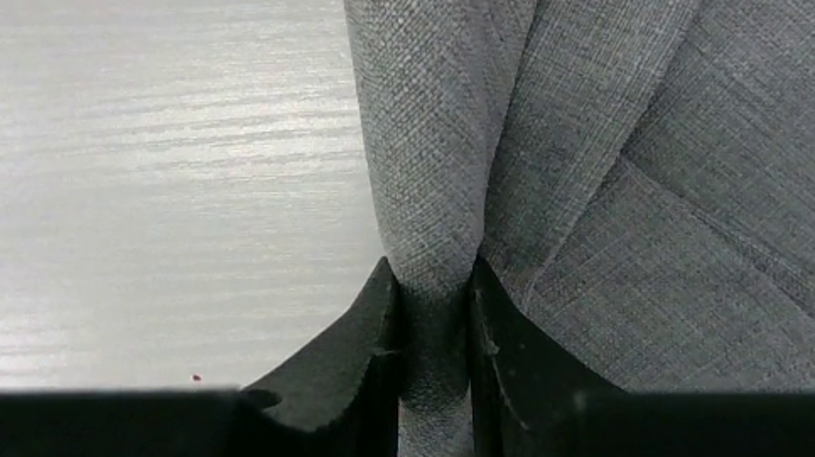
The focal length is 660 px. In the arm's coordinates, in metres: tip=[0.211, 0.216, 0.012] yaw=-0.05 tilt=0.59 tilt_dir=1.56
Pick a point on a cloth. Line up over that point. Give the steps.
Cloth: pixel (669, 16)
Going straight down, the gripper lands at: (433, 277)
Gap right in the picture ≈ 0.049 m
Gap up in the picture ≈ 0.057 m
Picture right, in the arm's axes = (cos(yaw), sin(yaw)) = (cos(-0.05), sin(-0.05)) = (0.999, -0.050)
Picture up, in the arm's axes = (-sin(yaw), cos(yaw)) = (0.050, 0.999)
Move = gap right * picture right + gap up * picture up = 0.049 * (0.999, -0.050) + 0.057 * (0.050, 0.999) = (0.052, 0.054) m
New position = tip + move = (0.211, 0.216) + (0.052, 0.054) = (0.263, 0.270) m
Length of the move = sqrt(0.052^2 + 0.054^2) = 0.075 m
Lined up before the move (within 0.02 m)? 0.075 >= 0.02, so no
